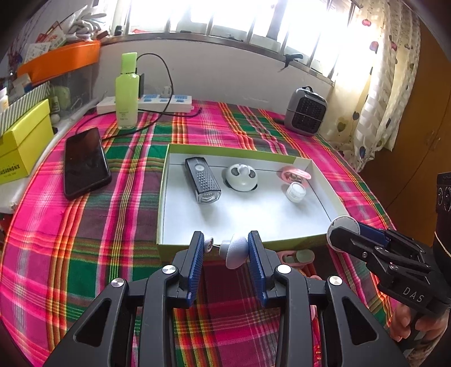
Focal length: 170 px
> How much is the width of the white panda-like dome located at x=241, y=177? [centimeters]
Probably around 4 centimeters.
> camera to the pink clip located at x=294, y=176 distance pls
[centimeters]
Looks like 26 centimeters.
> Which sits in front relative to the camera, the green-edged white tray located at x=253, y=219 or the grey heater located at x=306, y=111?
The green-edged white tray.
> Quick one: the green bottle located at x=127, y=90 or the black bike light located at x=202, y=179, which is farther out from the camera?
The green bottle, by depth.
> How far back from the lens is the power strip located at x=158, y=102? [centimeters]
35 centimeters or so.
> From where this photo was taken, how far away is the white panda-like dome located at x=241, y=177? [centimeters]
Its depth is about 23 centimeters.
